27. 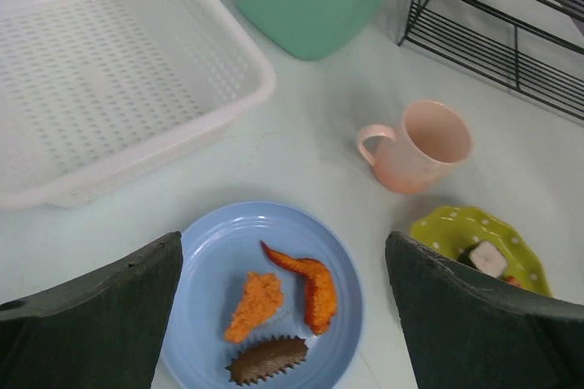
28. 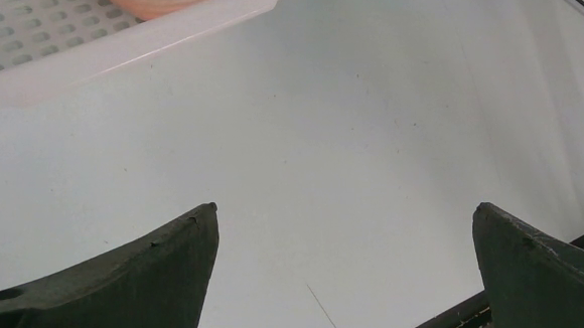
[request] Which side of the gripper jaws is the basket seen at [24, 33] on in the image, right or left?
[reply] Left.
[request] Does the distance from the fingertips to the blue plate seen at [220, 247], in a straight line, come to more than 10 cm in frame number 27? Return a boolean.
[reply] True
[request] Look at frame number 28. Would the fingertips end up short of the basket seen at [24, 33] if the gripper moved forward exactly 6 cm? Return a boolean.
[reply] True
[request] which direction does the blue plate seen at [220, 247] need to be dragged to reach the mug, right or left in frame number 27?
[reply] Right.
